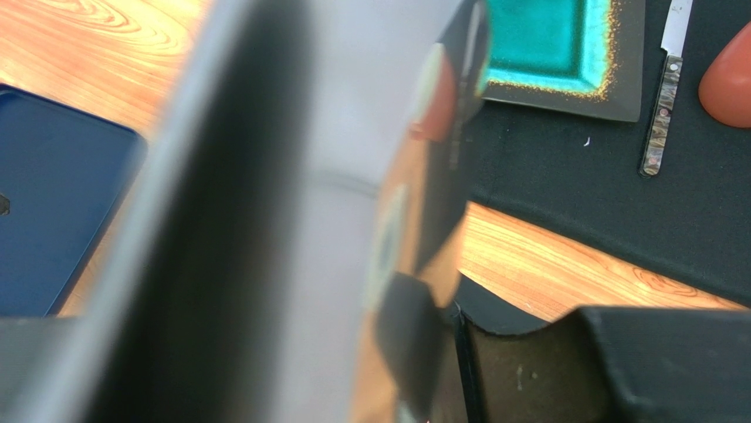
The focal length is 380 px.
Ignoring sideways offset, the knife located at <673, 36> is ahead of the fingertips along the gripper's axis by 9.8 inches.
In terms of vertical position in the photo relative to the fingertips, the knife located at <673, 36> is further up.
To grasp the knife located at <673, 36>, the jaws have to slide right.
